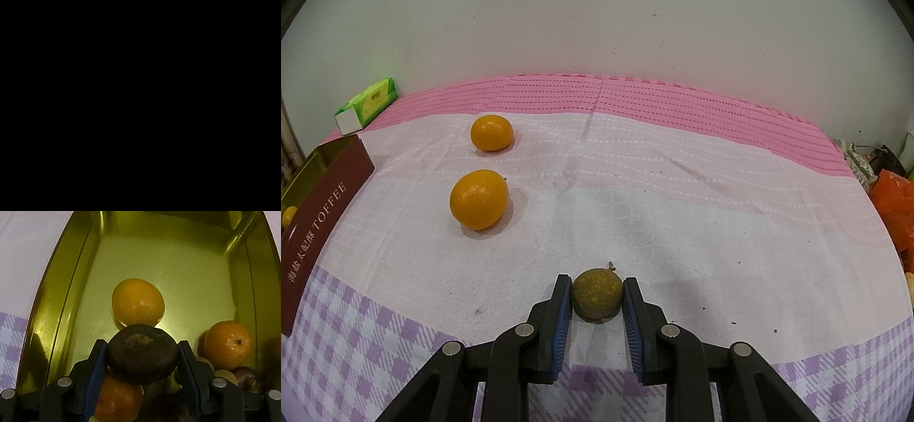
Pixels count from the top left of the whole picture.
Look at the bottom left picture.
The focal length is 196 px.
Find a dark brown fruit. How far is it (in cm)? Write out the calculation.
Pixel: (143, 353)
Endpoints: (108, 346), (176, 363)
Apparent size = sqrt((176 - 108)^2 + (363 - 346)^2) = 70 px
True size: about 3.9 cm
Depth = focal length * true size / apparent size = 196 * 3.9 / 70 = 10.9 cm
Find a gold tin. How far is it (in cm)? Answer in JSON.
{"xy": [76, 256], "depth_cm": 16.7}
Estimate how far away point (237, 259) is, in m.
0.190
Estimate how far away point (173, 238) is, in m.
0.194
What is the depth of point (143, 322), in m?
0.131
